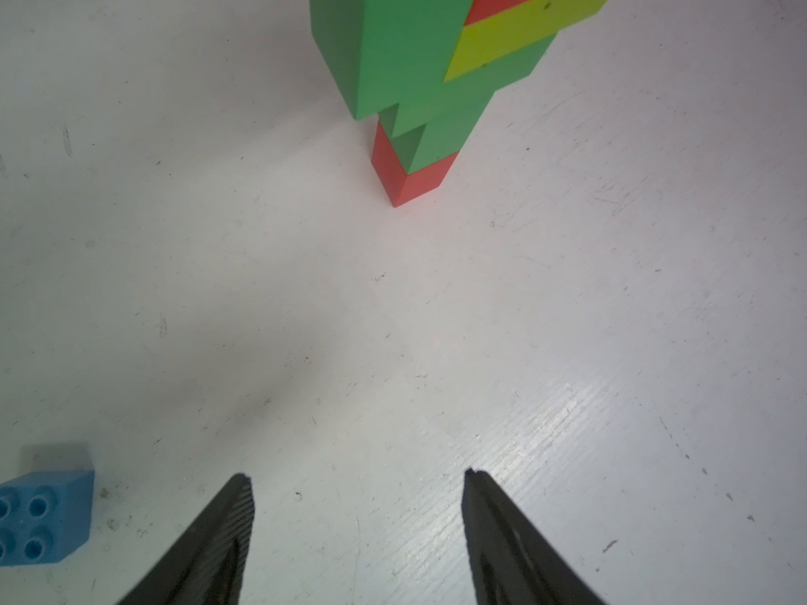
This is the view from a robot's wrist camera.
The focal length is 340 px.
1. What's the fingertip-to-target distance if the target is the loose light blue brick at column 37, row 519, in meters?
0.157 meters.
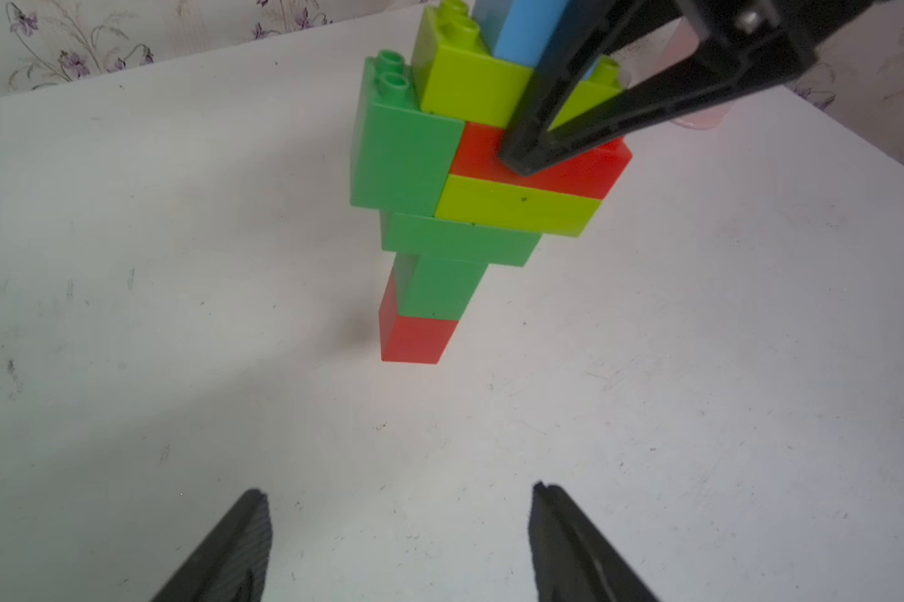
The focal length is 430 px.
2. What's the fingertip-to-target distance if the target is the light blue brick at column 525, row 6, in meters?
0.113 meters.
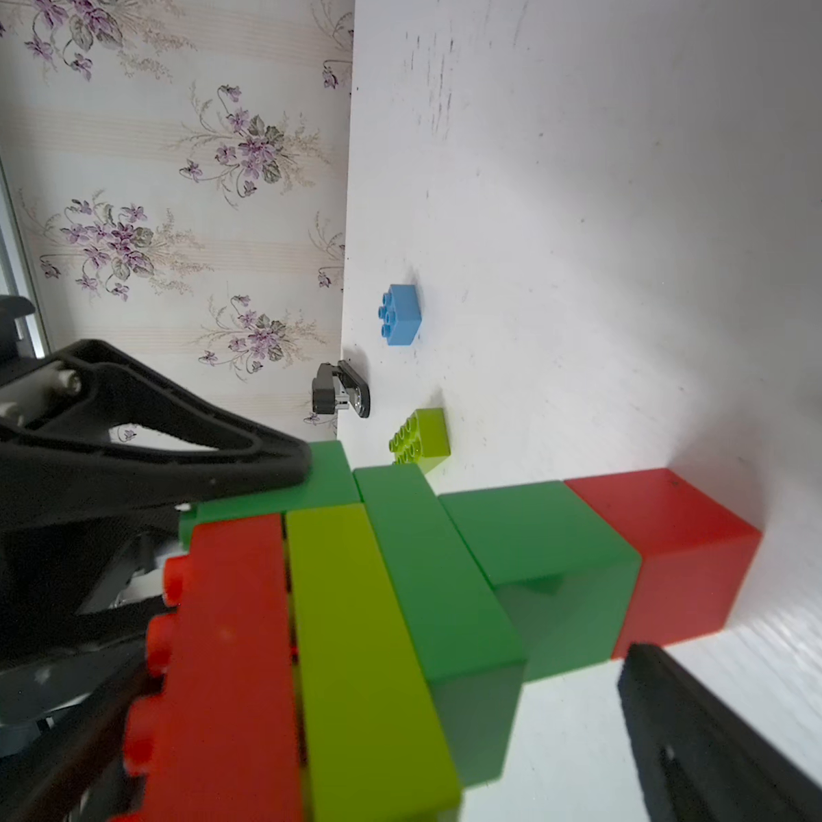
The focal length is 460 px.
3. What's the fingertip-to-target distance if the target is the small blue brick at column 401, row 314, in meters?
0.261 meters.
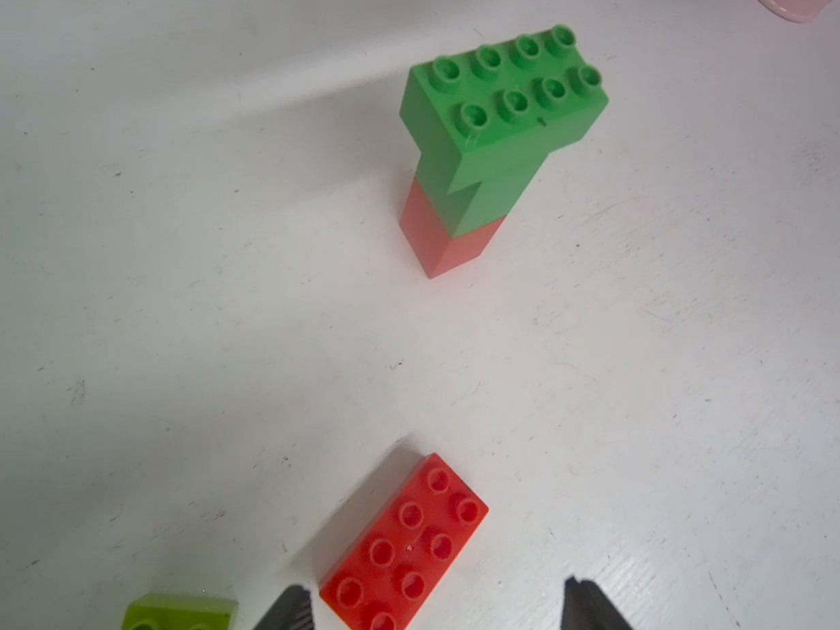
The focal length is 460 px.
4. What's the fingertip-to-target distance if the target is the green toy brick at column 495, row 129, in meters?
0.121 meters.
